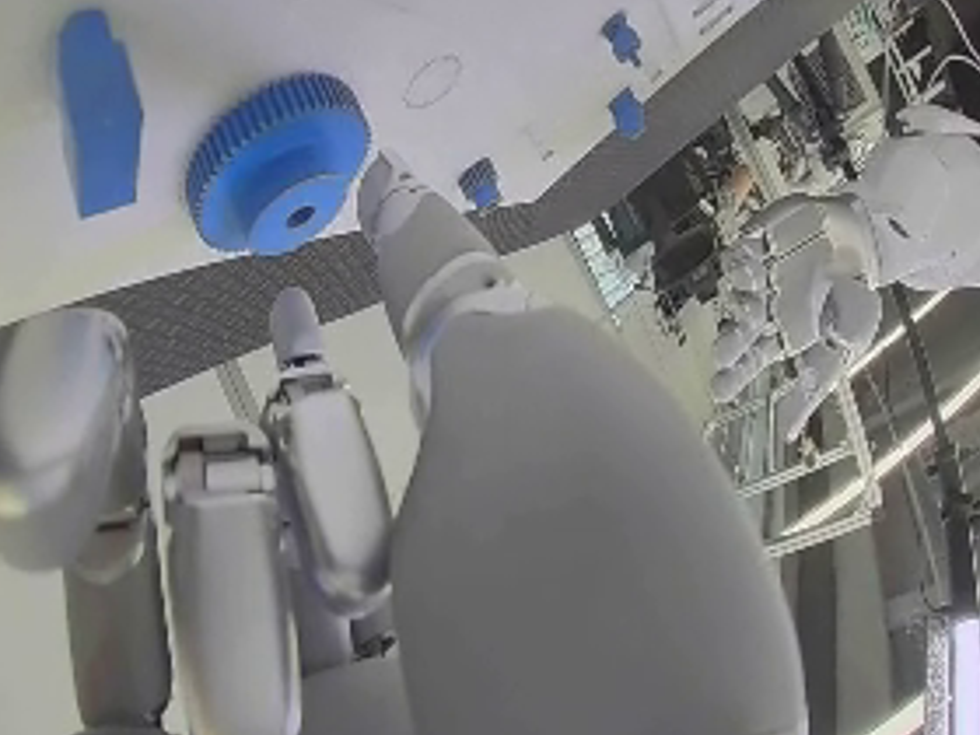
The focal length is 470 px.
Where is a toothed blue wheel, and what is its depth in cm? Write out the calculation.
Position in the image: (288, 155)
Opposite edges: (202, 225), (358, 108)
Apparent span = √((358 - 202)² + (225 - 108)²) = 195 px
True span ≈ 5.4 cm
Distance from the camera = focal length × true span / apparent span = 470 × 5.4 / 195 = 13.0 cm
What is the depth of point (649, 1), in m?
0.189
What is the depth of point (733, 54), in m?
0.347
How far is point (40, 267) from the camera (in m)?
0.117
